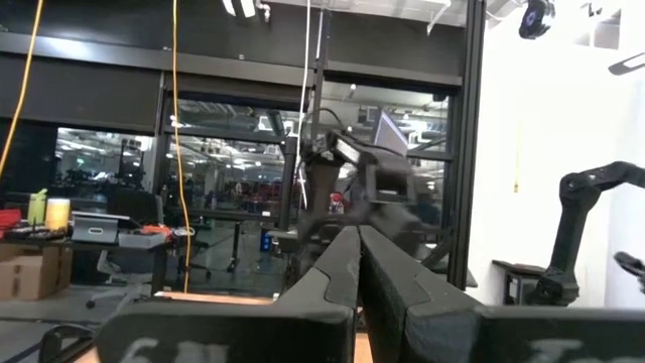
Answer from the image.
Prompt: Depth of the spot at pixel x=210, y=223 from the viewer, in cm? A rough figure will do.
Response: 358 centimetres

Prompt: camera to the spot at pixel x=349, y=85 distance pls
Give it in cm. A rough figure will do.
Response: 348 centimetres

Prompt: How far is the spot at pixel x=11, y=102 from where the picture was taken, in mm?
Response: 2960 millimetres

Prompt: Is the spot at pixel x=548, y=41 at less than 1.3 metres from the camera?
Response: No

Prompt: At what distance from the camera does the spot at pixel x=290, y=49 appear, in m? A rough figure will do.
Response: 3.28 metres

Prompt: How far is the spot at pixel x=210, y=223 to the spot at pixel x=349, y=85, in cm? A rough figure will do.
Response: 213 centimetres

